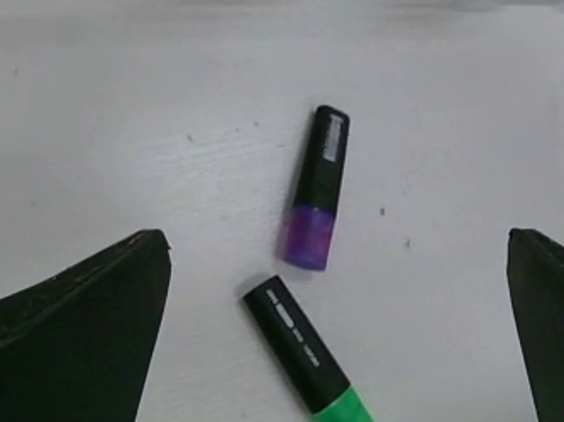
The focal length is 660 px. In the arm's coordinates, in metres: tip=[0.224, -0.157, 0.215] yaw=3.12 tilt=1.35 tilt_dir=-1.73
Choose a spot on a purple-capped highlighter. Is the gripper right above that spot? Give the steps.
Purple-capped highlighter: pixel (314, 211)
Going straight down, the gripper lands at: (111, 360)
Error right in the picture ~ 0.096 m
Error up in the picture ~ 0.089 m
Picture right, in the arm's axes = (cos(yaw), sin(yaw)) = (cos(3.12), sin(3.12)) = (-1.000, 0.022)
Picture up, in the arm's axes = (-sin(yaw), cos(yaw)) = (-0.022, -1.000)
Move = error right * picture right + error up * picture up = 0.096 * (-1.000, 0.022) + 0.089 * (-0.022, -1.000) = (-0.098, -0.087) m
Goal = tip + move = (0.224, -0.157) + (-0.098, -0.087) = (0.126, -0.244) m
Length of the move = sqrt((-0.098)**2 + (-0.087)**2) = 0.131 m
Lined up (within 0.02 m)? 0.131 >= 0.02, so no
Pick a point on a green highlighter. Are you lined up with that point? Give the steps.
Green highlighter: pixel (341, 416)
Going straight down, the gripper lands at: (111, 360)
Error right in the picture ~ 0.116 m
Error up in the picture ~ -0.021 m
Picture right, in the arm's axes = (cos(yaw), sin(yaw)) = (cos(3.12), sin(3.12)) = (-1.000, 0.022)
Picture up, in the arm's axes = (-sin(yaw), cos(yaw)) = (-0.022, -1.000)
Move = error right * picture right + error up * picture up = 0.116 * (-1.000, 0.022) + (-0.021) * (-0.022, -1.000) = (-0.116, 0.024) m
Goal = tip + move = (0.224, -0.157) + (-0.116, 0.024) = (0.108, -0.133) m
Length of the move = sqrt((-0.116)**2 + 0.024**2) = 0.118 m
Lined up (within 0.02 m)? 0.118 >= 0.02, so no
